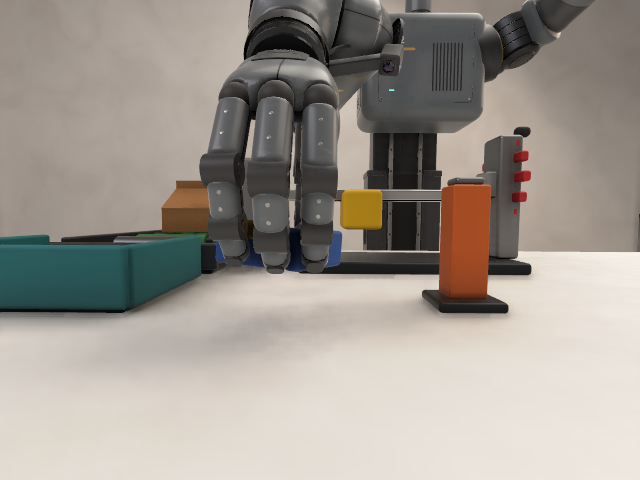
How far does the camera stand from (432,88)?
81.0cm

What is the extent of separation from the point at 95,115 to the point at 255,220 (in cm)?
309.3

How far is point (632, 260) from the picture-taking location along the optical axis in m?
0.584

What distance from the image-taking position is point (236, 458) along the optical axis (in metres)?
0.101

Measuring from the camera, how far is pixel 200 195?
24.08 inches

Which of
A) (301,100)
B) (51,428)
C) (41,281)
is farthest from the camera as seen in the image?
(41,281)

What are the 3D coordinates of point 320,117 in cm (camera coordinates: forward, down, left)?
(17.8, -6.1, 0.0)

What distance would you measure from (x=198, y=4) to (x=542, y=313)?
3.087 m

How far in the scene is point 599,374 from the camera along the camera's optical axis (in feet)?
0.516

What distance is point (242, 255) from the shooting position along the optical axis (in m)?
0.186

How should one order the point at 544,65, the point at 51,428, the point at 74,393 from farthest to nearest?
the point at 544,65 > the point at 74,393 > the point at 51,428

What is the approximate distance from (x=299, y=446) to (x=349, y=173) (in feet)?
8.530

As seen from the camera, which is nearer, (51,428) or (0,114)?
(51,428)

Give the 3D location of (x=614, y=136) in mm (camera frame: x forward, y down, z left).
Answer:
(2595, -755, -2149)

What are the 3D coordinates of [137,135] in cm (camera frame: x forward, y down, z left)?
(263.9, -77.6, 135.5)

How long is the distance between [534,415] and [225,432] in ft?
0.347

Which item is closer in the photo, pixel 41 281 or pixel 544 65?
pixel 41 281

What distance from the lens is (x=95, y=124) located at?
2638 millimetres

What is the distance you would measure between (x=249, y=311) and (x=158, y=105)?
2.825m

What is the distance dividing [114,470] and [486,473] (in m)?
0.101

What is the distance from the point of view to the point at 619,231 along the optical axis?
2.639 metres

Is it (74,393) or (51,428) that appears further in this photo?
(74,393)

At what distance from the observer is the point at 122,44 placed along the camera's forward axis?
8.522ft
